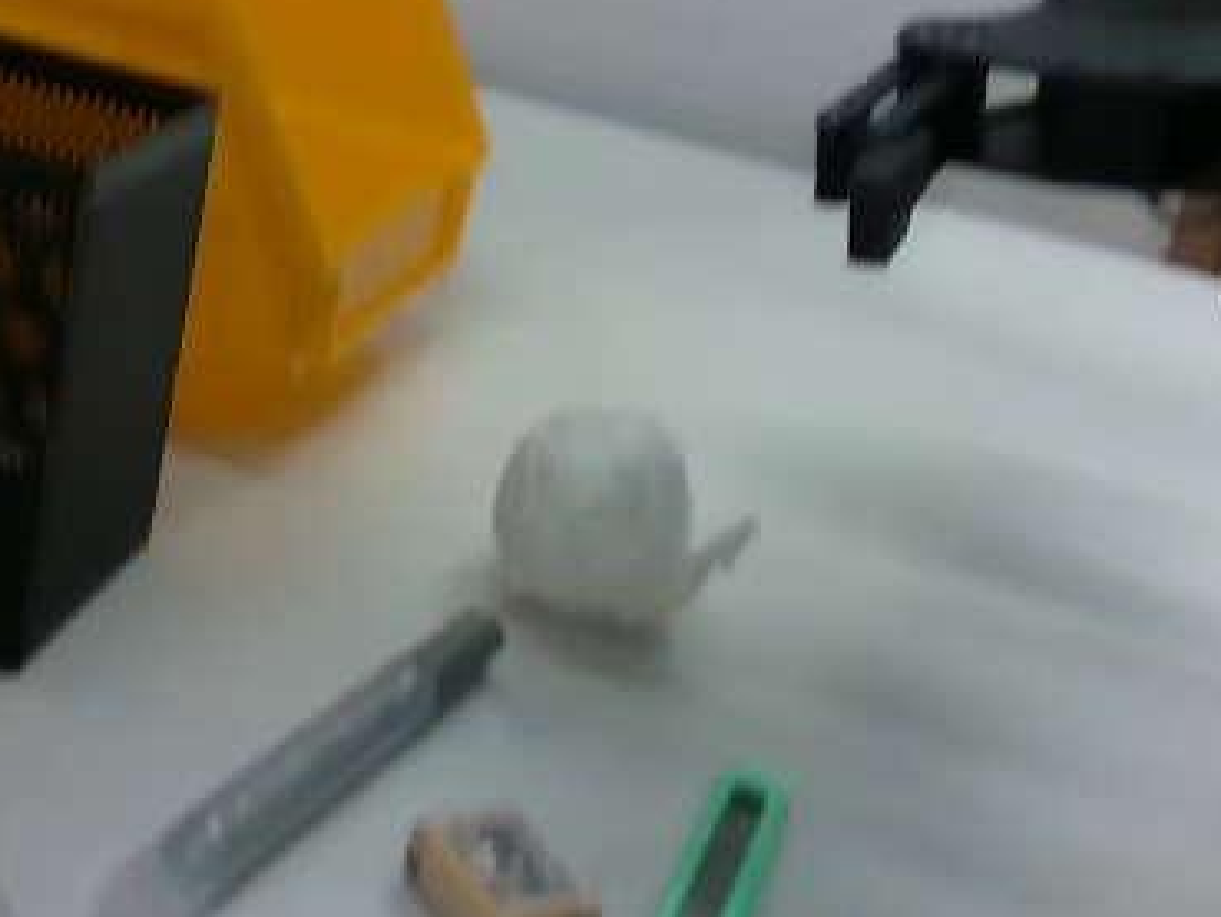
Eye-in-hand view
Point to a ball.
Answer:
(590, 508)
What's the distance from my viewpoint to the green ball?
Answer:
Not visible.
